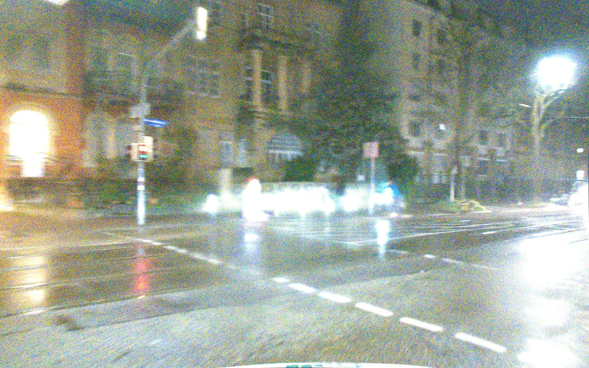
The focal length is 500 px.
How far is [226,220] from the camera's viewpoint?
1974 centimetres

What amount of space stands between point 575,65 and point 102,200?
32273 millimetres

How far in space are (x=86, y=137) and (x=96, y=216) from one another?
701 centimetres

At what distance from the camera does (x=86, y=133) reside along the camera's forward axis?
24674mm

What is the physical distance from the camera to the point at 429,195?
40.2 metres

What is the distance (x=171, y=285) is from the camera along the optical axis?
7.01m

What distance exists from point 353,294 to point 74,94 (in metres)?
21.6

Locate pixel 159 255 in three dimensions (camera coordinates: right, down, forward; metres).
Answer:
(-2.81, 1.42, 9.92)

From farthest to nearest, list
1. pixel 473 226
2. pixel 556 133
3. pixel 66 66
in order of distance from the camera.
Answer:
pixel 556 133
pixel 66 66
pixel 473 226

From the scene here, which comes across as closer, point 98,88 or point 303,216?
point 303,216

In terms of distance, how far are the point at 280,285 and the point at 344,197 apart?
18809mm

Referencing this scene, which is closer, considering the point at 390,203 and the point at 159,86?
the point at 390,203

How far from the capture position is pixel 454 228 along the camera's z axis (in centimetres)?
1587

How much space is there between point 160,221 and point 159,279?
40.0ft

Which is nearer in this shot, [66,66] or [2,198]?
[2,198]

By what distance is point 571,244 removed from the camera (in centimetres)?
1257

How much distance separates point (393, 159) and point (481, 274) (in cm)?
2102

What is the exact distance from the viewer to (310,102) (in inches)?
1378

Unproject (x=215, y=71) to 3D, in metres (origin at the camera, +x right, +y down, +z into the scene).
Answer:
(-5.02, -6.24, 29.75)

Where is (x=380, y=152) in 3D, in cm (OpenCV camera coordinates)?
(467, -157, 2844)

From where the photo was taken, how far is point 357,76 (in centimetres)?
2949

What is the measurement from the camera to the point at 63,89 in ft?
78.1

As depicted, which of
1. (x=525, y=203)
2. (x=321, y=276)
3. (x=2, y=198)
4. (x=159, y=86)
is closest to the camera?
(x=321, y=276)
